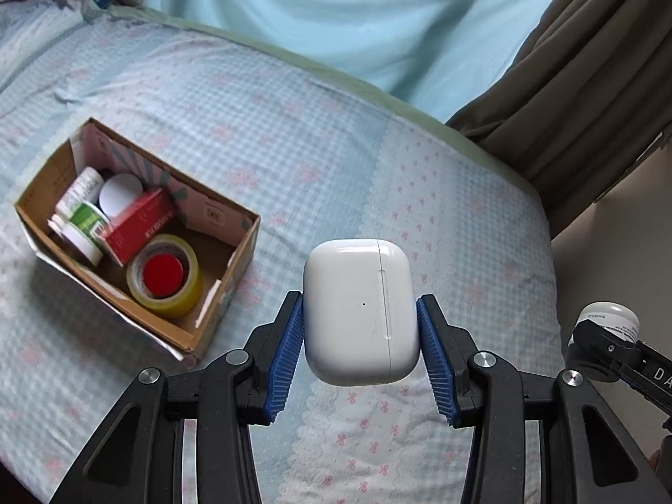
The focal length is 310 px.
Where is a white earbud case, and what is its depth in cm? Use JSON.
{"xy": [361, 311], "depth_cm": 10.1}
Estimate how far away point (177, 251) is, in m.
0.33
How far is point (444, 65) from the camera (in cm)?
82.0
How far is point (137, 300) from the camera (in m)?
0.27
